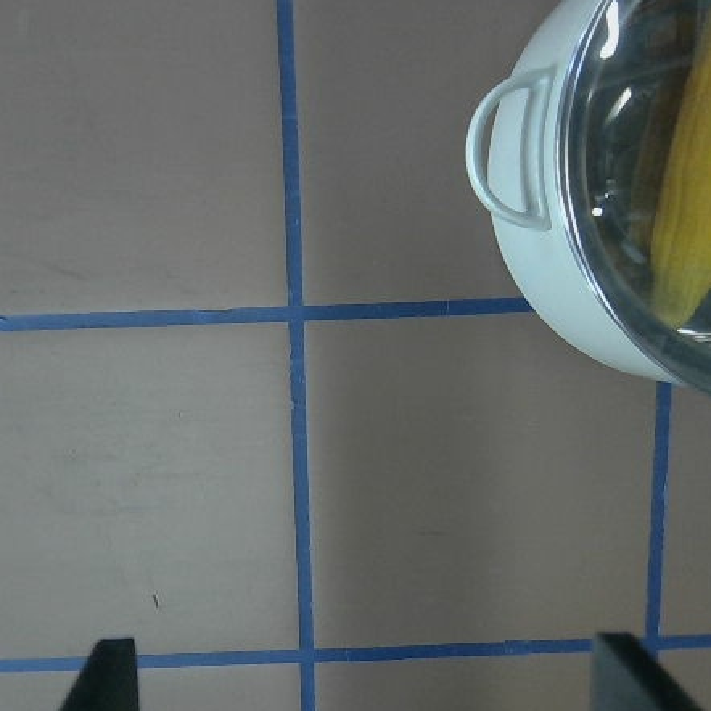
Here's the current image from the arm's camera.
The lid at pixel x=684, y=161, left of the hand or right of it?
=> right
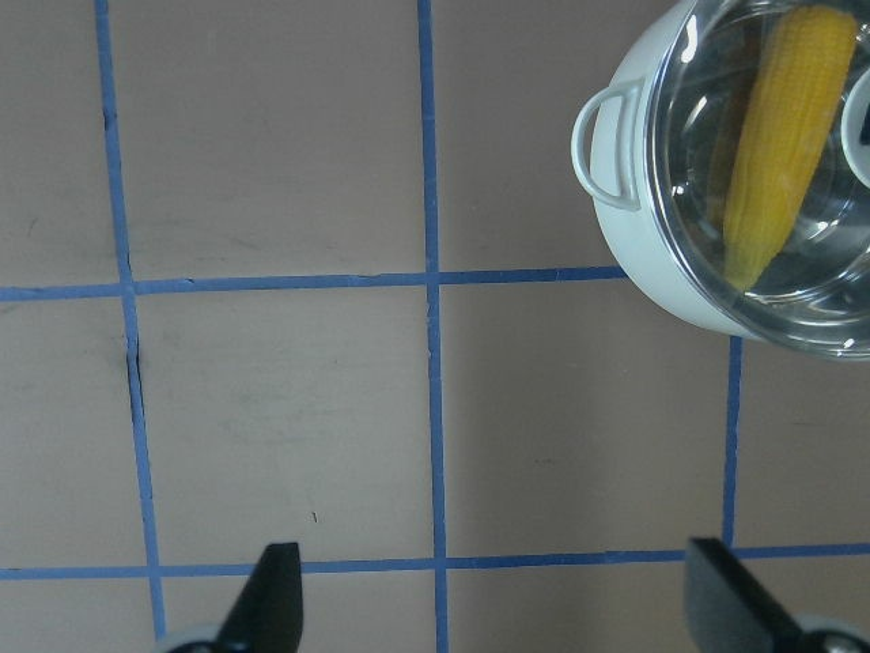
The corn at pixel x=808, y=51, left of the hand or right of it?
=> right
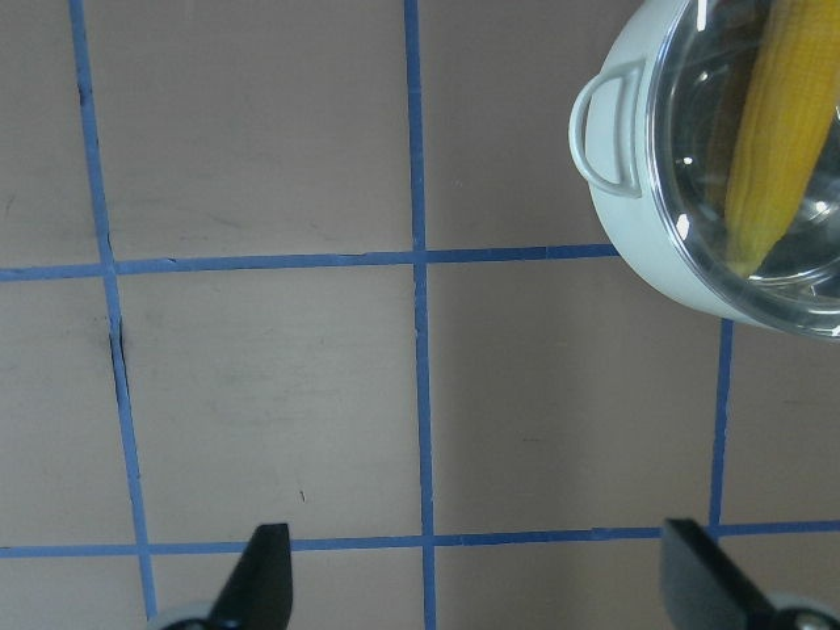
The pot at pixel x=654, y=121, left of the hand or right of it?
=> right
